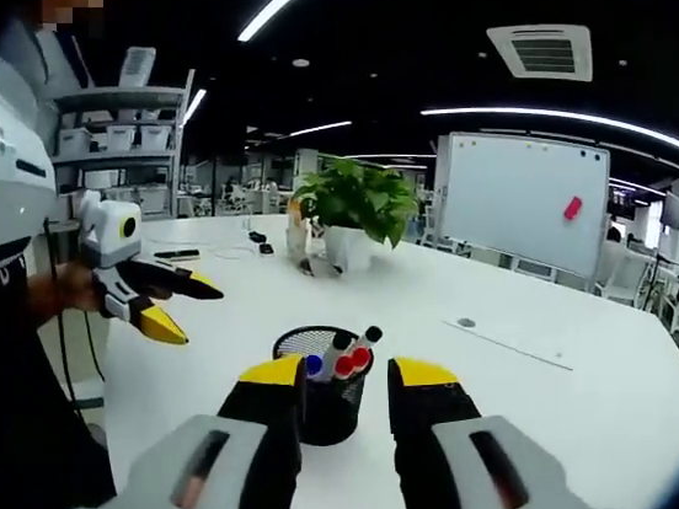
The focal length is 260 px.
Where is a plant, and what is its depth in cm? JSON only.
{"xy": [352, 194], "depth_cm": 69.3}
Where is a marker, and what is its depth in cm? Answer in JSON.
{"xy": [341, 341], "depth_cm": 19.0}
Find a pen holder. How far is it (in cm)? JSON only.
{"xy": [331, 416], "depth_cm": 19.1}
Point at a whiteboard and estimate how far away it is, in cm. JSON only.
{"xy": [511, 185], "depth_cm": 109.1}
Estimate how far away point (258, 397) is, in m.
0.067
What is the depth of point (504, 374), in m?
0.302
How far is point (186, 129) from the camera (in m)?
4.292
